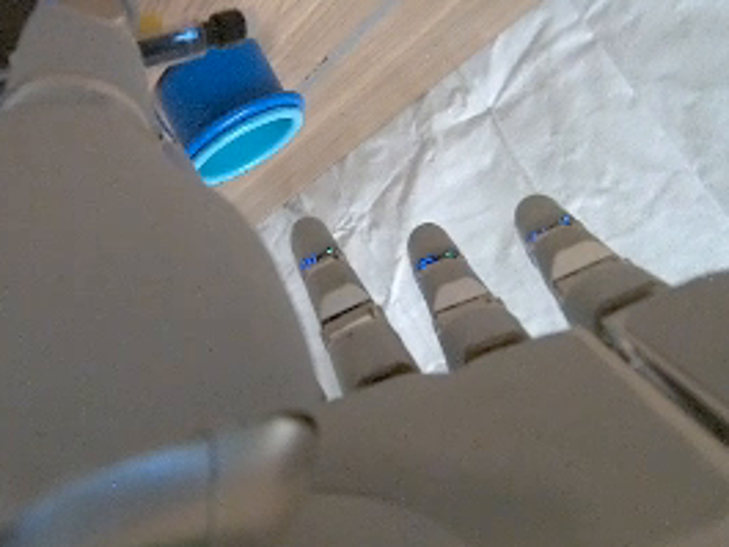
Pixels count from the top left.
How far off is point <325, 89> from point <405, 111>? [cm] about 23.2 centimetres
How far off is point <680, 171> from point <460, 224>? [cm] about 20.7 centimetres
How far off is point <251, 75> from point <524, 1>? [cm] about 35.9 centimetres
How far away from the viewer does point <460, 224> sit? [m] about 0.702 metres
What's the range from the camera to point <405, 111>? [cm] about 70.7 centimetres
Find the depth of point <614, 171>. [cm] about 61.0 centimetres
